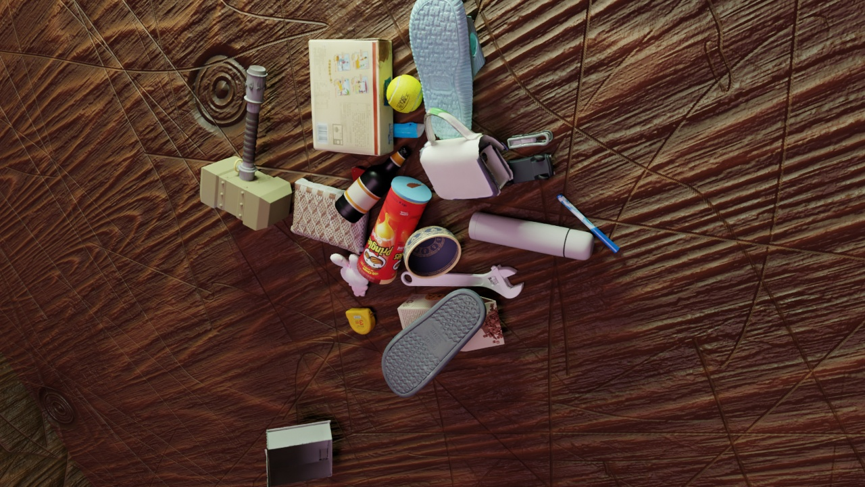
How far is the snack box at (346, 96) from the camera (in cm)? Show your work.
Edges: (351, 39), (351, 153)
True size parallel to the image plane ≈ 21.6 cm
Size in the image = 153 - 39 = 114 px
Focal length ≈ 620 px
Distance = focal length * true size / size in the image = 620 * 21.6 / 114 = 117.5 cm
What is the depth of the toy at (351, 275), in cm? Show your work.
Edges: (335, 253), (364, 296)
True size parallel to the image plane ≈ 11.2 cm
Size in the image = sqrt((364 - 335)^2 + (296 - 253)^2) = 52 px
Distance = focal length * true size / size in the image = 620 * 11.2 / 52 = 133.5 cm
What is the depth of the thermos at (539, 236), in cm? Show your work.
Edges: (468, 223), (593, 248)
True size parallel to the image plane ≈ 22.9 cm
Size in the image = sqrt((593 - 468)^2 + (248 - 223)^2) = 127 px
Distance = focal length * true size / size in the image = 620 * 22.9 / 127 = 111.8 cm
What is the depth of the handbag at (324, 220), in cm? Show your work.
Edges: (293, 203), (367, 227)
True size parallel to the image plane ≈ 16.5 cm
Size in the image = sqrt((367 - 293)^2 + (227 - 203)^2) = 78 px
Distance = focal length * true size / size in the image = 620 * 16.5 / 78 = 131.2 cm
